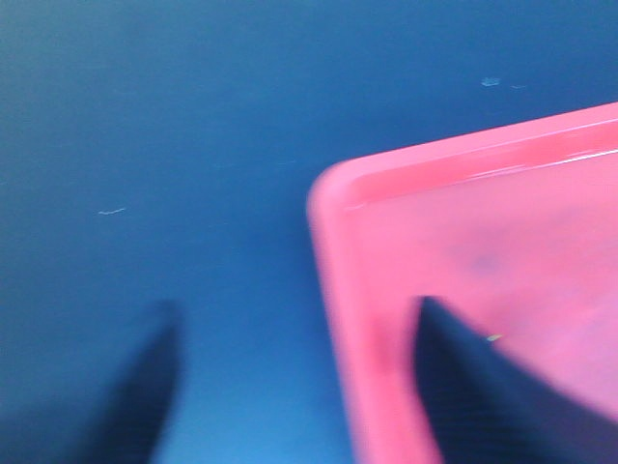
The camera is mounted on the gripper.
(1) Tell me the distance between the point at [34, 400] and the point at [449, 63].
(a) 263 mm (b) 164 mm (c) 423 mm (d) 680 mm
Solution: (c)
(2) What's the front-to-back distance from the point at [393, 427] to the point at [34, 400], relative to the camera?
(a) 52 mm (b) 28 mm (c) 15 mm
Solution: (a)
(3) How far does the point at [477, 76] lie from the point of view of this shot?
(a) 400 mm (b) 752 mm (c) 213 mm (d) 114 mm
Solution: (a)
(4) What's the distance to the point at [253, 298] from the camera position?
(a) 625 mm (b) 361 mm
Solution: (b)
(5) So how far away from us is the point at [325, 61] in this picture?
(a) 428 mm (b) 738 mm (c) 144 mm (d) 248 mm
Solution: (a)
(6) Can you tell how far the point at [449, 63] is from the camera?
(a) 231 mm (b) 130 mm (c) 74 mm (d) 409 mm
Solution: (d)
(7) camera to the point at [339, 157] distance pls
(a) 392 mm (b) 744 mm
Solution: (a)
